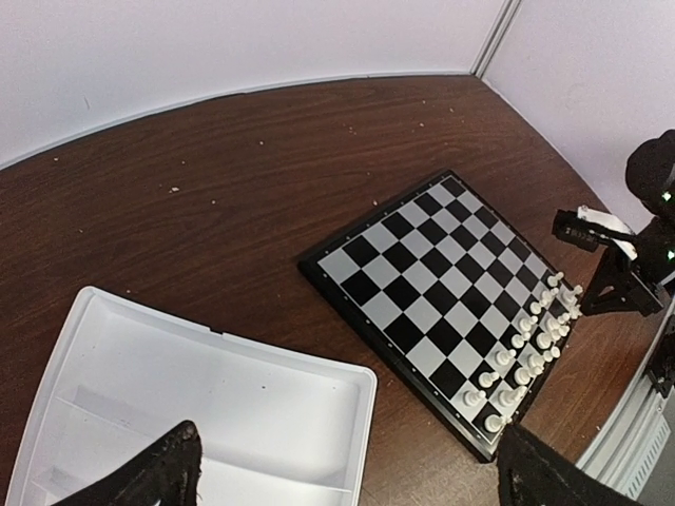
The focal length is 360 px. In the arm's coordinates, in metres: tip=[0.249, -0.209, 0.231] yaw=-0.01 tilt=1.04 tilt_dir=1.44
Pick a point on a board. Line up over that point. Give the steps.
Board: pixel (422, 274)
Spot straight below the gripper: (296, 464)
Error right in the picture ≈ 0.122 m
Error up in the picture ≈ 0.199 m
Picture right, in the arm's axes = (cos(yaw), sin(yaw)) = (cos(-0.01), sin(-0.01)) = (1.000, -0.010)
Picture up, in the arm's axes = (-sin(yaw), cos(yaw)) = (0.010, 1.000)
Move = error right × picture right + error up × picture up = 0.122 × (1.000, -0.010) + 0.199 × (0.010, 1.000) = (0.124, 0.198) m
Goal = tip + move = (0.249, -0.209) + (0.124, 0.198) = (0.373, -0.011) m
Length of the move = √(0.124² + 0.198²) = 0.234 m
Lined up before the move (within 0.02 m)? 0.234 ≥ 0.02, so no
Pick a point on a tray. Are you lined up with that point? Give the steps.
Tray: pixel (211, 402)
Spot straight below the gripper: (296, 464)
Error right in the picture ≈ -0.078 m
Error up in the picture ≈ 0.047 m
Picture right, in the arm's axes = (cos(yaw), sin(yaw)) = (cos(-0.01), sin(-0.01)) = (1.000, -0.010)
Picture up, in the arm's axes = (-sin(yaw), cos(yaw)) = (0.010, 1.000)
Move = error right × picture right + error up × picture up = -0.078 × (1.000, -0.010) + 0.047 × (0.010, 1.000) = (-0.078, 0.048) m
Goal = tip + move = (0.249, -0.209) + (-0.078, 0.048) = (0.171, -0.161) m
Length of the move = √((-0.078)² + 0.048²) = 0.092 m
Lined up (within 0.02 m)? 0.092 ≥ 0.02, so no
